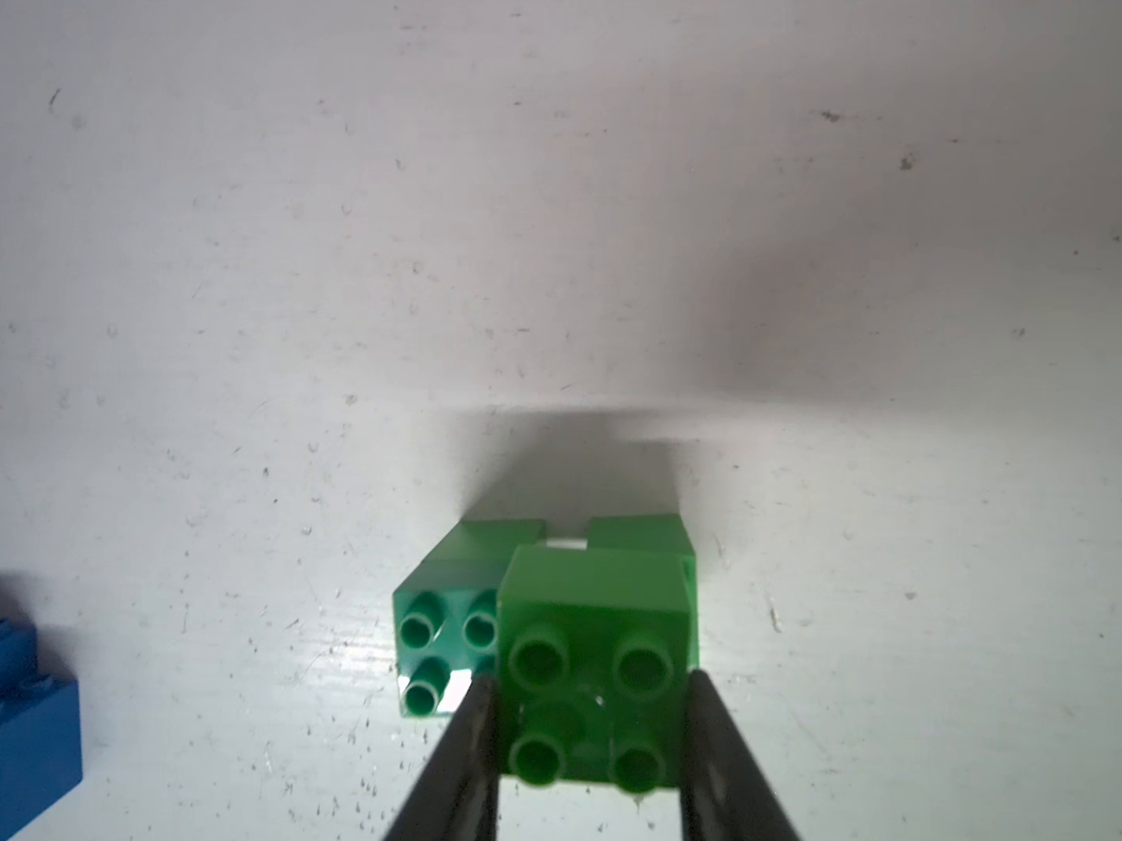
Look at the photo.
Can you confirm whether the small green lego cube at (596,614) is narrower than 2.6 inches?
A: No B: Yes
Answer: B: Yes
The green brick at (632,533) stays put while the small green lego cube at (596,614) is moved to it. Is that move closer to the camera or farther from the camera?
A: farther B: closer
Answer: A: farther
